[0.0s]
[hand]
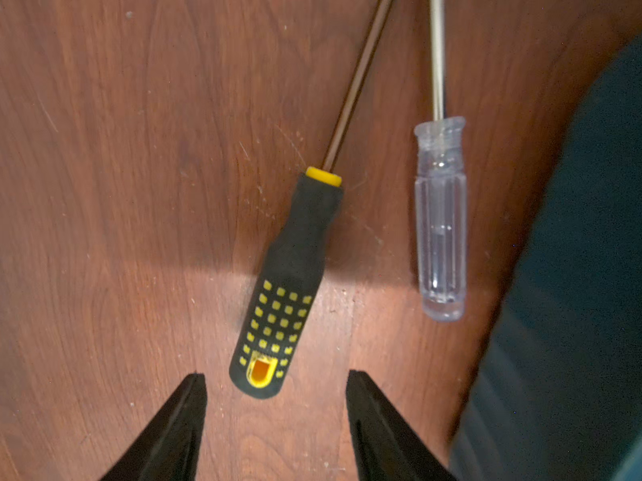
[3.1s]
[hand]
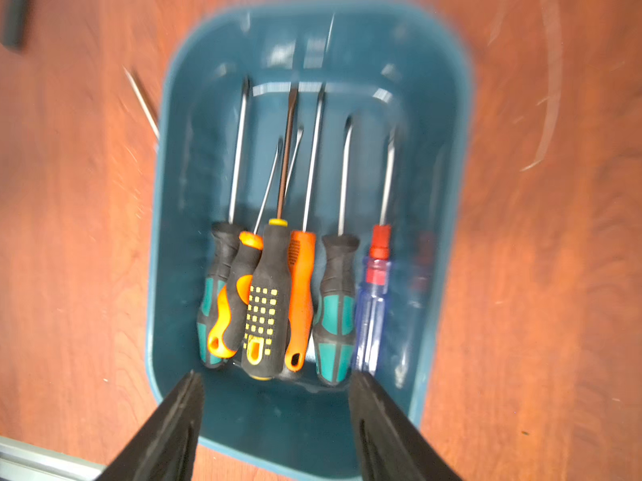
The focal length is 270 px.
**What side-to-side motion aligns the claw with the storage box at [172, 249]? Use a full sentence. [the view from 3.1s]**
The left-right offset of the storage box at [172, 249] with respect to the end effector is 0.074 m left.

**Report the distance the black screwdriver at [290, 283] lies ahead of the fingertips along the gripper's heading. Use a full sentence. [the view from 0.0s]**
Depth-wise, along the approach, the black screwdriver at [290, 283] lies in front of the fingers by 0.023 m.

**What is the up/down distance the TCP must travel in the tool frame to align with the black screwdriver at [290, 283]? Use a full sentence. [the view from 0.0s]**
The vertical component of the black screwdriver at [290, 283]'s offset from the gripper axis, in the wrist image, is 0.027 m up.

